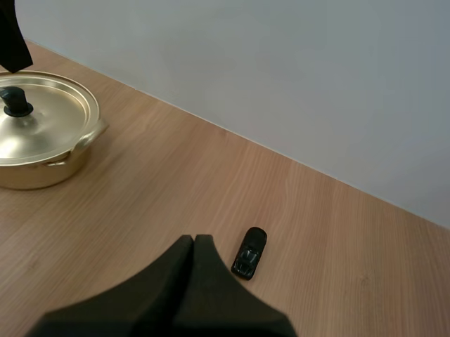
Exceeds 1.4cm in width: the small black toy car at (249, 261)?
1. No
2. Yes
2. Yes
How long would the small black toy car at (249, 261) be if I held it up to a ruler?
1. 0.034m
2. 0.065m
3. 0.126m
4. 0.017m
2. 0.065m
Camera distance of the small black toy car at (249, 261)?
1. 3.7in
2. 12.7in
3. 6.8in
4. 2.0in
2. 12.7in
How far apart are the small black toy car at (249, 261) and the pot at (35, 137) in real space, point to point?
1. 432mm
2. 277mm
2. 277mm
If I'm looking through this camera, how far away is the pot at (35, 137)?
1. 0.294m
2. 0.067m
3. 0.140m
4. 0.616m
1. 0.294m
